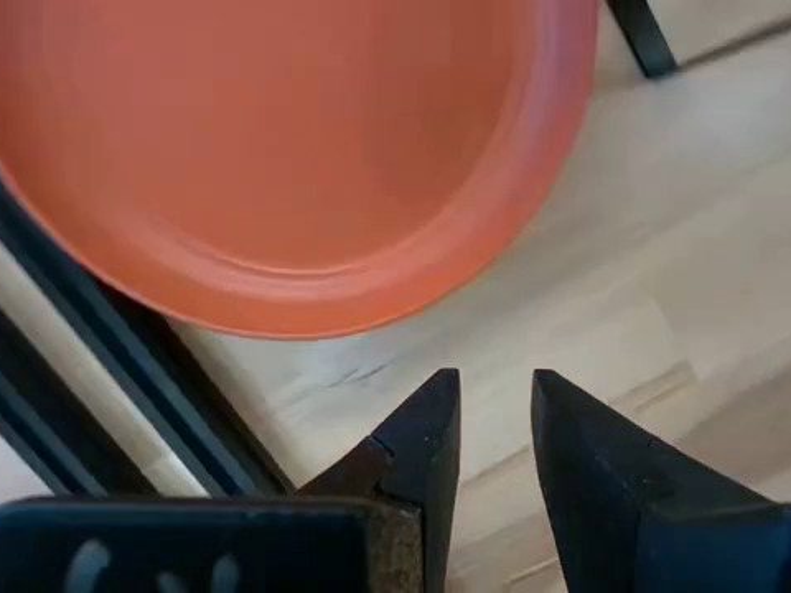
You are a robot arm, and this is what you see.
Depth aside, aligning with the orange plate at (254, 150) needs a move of 0.081 m left and 0.041 m up.
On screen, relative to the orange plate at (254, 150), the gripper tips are lower.
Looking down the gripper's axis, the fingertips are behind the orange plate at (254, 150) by 0.100 m.
